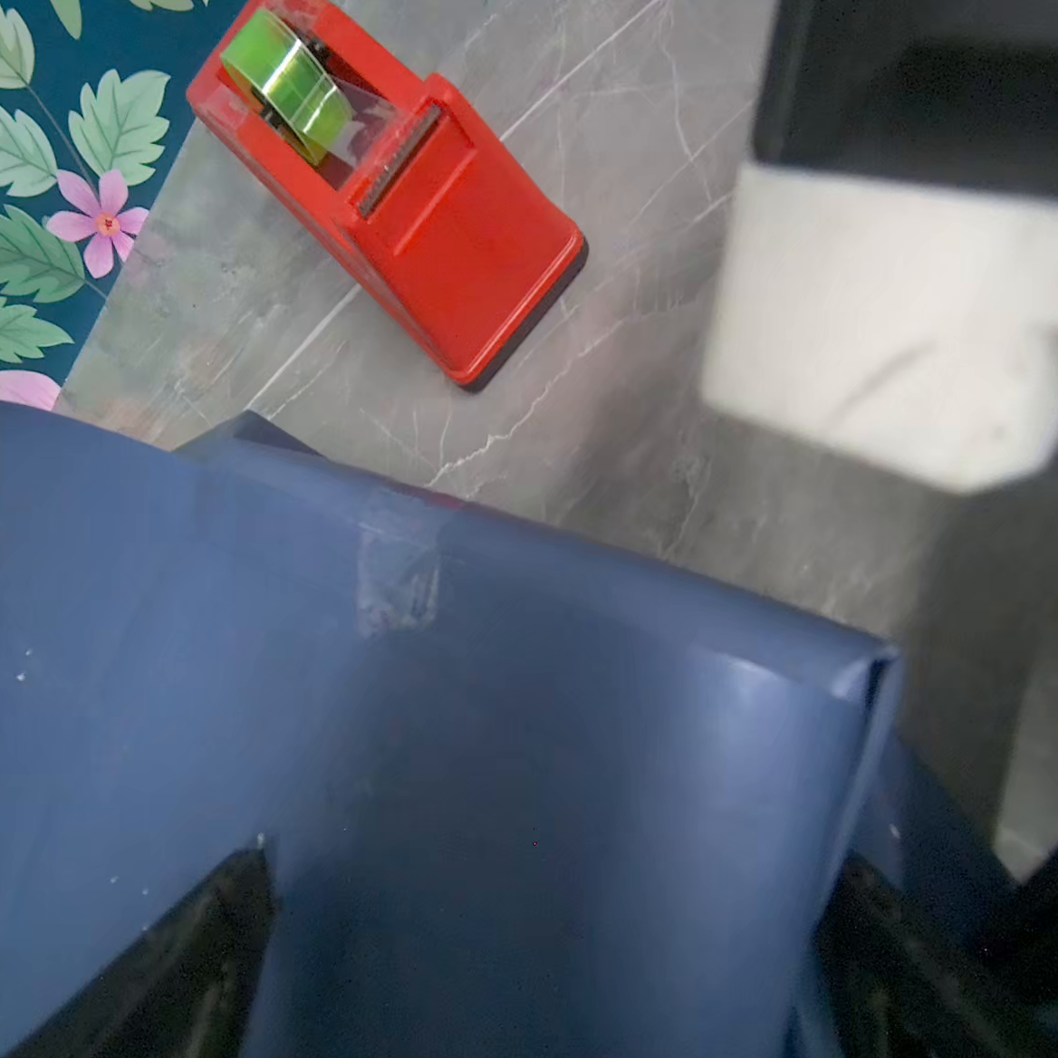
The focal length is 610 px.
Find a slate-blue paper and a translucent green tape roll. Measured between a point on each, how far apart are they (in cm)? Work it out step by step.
Slate-blue paper: pixel (598, 714), depth ≈ 7.0 cm
Translucent green tape roll: pixel (272, 65), depth ≈ 19.2 cm
Difference in the image plane ≈ 18.5 cm
Depth difference = 19.2 − 7.0 = 12.2 cm
Straight-line distance = √(difference in the image plane² + depth difference²) = √(18.5² + 12.2²) = 22.2 cm
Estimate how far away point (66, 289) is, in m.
0.40
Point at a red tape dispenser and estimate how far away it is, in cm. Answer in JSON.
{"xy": [411, 170], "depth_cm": 15.8}
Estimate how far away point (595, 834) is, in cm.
6.8
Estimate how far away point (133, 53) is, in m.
0.39
